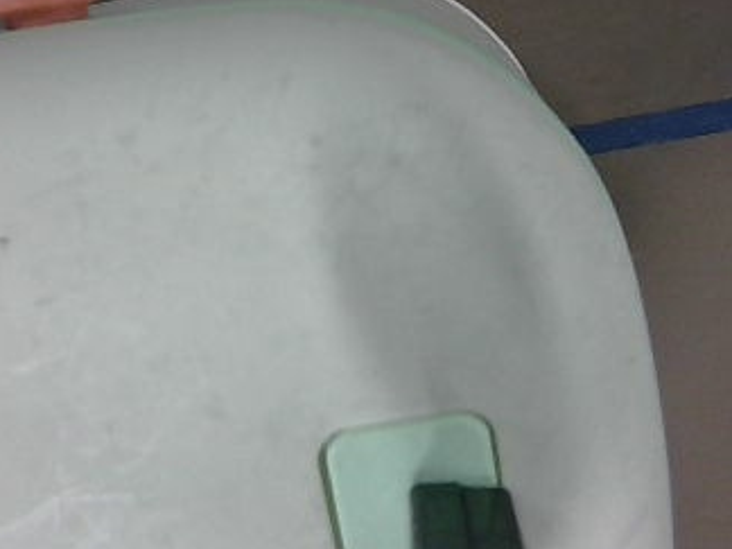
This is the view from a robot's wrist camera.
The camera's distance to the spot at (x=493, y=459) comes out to 16 cm.
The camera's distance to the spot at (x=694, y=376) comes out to 35 cm.
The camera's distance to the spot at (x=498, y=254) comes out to 15 cm.
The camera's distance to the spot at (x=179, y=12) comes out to 16 cm.
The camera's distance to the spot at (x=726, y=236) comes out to 33 cm.
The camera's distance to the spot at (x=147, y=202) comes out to 15 cm.
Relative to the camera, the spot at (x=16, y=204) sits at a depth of 15 cm.
